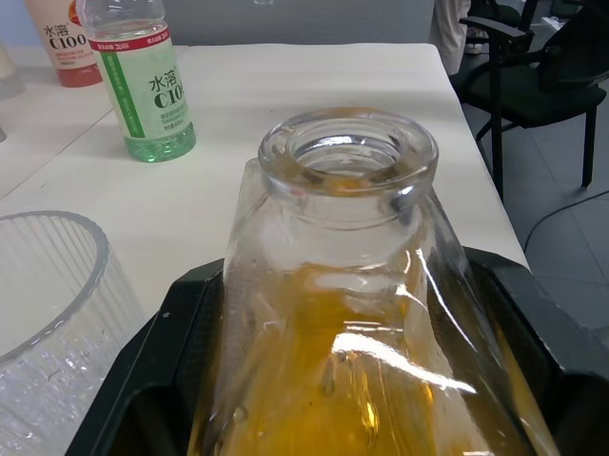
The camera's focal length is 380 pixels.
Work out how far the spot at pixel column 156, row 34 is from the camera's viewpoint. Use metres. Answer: I'd estimate 0.281m.
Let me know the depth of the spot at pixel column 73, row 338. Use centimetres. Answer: I'd estimate 9.5cm.
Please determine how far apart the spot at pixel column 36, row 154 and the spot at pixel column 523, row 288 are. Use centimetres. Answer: That's roughly 42.8cm.
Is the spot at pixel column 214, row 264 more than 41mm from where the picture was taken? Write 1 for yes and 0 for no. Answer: 1
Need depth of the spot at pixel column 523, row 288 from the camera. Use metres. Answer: It's about 0.069m away.
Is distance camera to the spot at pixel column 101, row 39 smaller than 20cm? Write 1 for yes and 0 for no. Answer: 0
